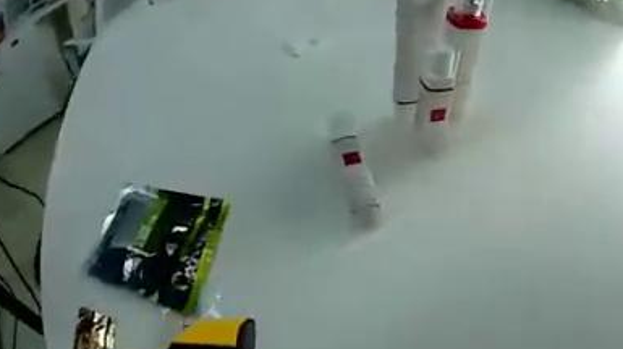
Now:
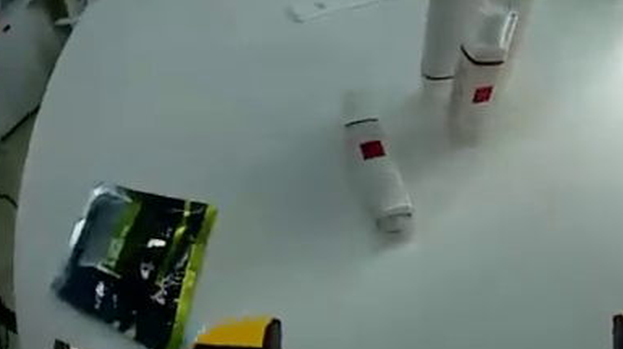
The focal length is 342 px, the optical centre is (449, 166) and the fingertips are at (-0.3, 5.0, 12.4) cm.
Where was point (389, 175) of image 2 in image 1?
[364, 179]
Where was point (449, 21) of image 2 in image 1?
[410, 57]
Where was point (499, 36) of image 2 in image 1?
[447, 68]
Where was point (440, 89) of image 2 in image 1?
[408, 111]
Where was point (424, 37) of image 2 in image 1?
[394, 70]
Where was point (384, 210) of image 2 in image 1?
[361, 209]
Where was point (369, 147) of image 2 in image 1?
[349, 157]
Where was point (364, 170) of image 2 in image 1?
[345, 175]
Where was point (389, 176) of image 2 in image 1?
[364, 180]
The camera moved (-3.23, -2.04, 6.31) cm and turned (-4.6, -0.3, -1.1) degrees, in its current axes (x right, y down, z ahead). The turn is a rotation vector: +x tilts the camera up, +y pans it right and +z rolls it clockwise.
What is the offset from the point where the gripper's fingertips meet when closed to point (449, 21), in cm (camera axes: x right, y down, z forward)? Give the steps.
In image 1: (410, 57)
Lens distortion: small
Without the rotation = (410, 57) rotated by (4.6, 0.3, 1.1) degrees = (413, 25)
Parallax in x = 413 - 449 = -36 px
Pixels from centre = 413 - 449 = -36 px
Depth = (focal length * move right - pixels from centre * move ahead) / parallax = (342 * (-3.23) - (-36) * 6.31) / (-36) = (-1104.66 - (-227.16)) / (-36) = -877.5 / (-36) = 24.4 cm
Right of the camera ≈ 0.0 cm
Down from the camera ≈ -11.0 cm
Offset = (right, down, depth) - fingertips = (0.0, -11.0, 24.4) - (-0.3, 5.0, 12.4) = (0.3, -16.0, 12.0) cm
Between the fingers? no
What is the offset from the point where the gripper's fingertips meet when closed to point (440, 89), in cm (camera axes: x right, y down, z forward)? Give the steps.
In image 1: (408, 111)
Lens distortion: small
Without the rotation = (408, 111) rotated by (4.6, 0.3, 1.1) degrees = (411, 82)
Parallax in x = 411 - 440 = -29 px
Pixels from centre = 411 - 449 = -38 px
Depth = (focal length * move right - pixels from centre * move ahead) / parallax = (342 * (-3.23) - (-38) * 6.31) / (-29) = (-1104.66 - (-239.78)) / (-29) = -864.88 / (-29) = 29.8 cm
Right of the camera = (x - centre x) * depth / focal length = (440 - 449) * 29.8 / 342 = -0.8 cm
Down from the camera = (y - centre y) * depth / focal length = (89 - 166) * 29.8 / 342 = -6.7 cm
Offset = (right, down, depth) - fingertips = (-0.8, -6.7, 29.8) - (-0.3, 5.0, 12.4) = (-0.5, -11.7, 17.4) cm
Between the fingers? no
